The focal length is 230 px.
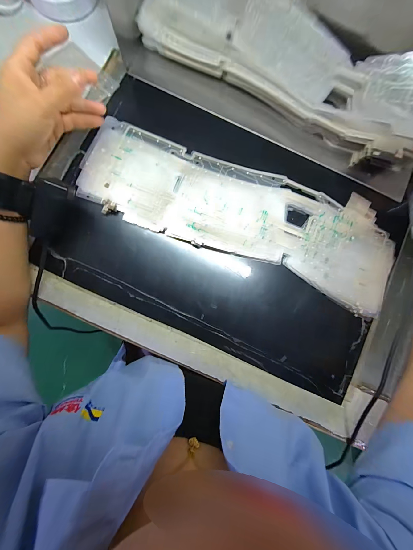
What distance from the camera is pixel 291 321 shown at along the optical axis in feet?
1.084

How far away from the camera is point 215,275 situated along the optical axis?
0.325 metres

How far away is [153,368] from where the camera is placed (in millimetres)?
284

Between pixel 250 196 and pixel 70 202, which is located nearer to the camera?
pixel 70 202

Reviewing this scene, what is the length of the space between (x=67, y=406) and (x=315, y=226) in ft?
1.205

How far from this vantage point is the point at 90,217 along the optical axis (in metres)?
0.307

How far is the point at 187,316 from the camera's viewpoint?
1.032 ft

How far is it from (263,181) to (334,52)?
203mm

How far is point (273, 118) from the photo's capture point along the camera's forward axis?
1.190ft

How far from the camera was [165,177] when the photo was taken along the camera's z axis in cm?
31.8

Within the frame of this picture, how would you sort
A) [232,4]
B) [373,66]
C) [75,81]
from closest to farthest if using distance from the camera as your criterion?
1. [75,81]
2. [232,4]
3. [373,66]

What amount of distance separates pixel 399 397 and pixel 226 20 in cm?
50.6

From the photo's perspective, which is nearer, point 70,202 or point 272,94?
point 70,202

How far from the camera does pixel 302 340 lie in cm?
33.0

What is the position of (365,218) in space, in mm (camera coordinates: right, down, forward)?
(236, -83, 336)

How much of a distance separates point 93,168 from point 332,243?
355 mm

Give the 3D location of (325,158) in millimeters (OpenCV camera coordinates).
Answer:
(193, -189, 367)

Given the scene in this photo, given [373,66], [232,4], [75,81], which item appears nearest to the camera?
[75,81]

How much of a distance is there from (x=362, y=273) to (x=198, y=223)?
0.821ft

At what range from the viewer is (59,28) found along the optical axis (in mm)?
244

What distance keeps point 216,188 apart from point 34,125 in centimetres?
21.1

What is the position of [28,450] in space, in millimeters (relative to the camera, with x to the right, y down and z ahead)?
(-126, 124, 160)

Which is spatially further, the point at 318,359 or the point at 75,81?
the point at 318,359
